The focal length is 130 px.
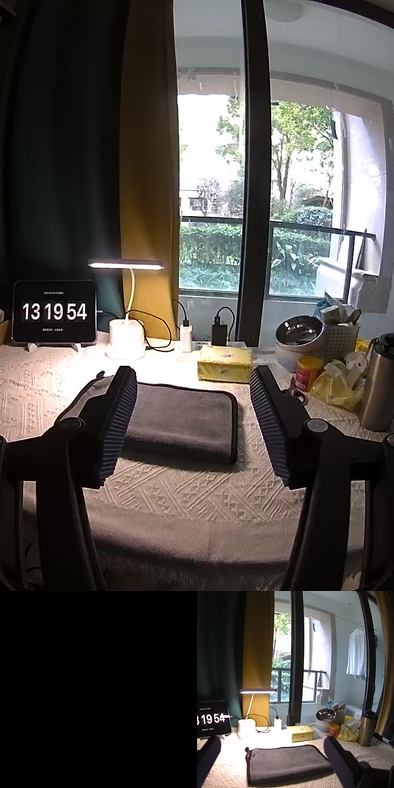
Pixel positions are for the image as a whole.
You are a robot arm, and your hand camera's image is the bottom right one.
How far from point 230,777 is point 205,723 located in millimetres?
331

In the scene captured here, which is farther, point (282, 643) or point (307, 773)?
point (282, 643)

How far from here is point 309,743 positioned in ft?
1.99

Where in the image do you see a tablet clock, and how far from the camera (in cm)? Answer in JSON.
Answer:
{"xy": [205, 719], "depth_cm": 51.6}

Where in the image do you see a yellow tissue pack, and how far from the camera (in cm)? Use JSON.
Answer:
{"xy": [302, 733], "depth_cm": 61.5}

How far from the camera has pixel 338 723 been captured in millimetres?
783

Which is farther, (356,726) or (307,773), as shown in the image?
(356,726)

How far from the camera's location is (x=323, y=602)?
228.8cm

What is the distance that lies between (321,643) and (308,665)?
0.53 metres

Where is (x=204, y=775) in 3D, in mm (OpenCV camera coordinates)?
(-62, 61, 61)

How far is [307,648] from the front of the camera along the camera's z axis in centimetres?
265.3

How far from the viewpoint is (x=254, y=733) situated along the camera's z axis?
2.073 ft

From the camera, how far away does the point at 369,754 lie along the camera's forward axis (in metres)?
0.48

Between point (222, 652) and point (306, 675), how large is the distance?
98.82 inches

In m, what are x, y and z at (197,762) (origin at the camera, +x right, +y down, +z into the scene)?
(-0.061, 0.047, 0.057)

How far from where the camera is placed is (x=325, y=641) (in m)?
2.58

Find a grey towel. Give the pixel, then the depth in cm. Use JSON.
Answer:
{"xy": [285, 762], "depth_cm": 42.3}

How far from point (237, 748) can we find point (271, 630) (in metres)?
0.58

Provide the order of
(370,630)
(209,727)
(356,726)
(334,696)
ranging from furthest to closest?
(334,696) > (370,630) > (356,726) > (209,727)

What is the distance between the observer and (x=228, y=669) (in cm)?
56.8

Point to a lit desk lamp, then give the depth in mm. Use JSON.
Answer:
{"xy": [246, 724], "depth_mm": 611}
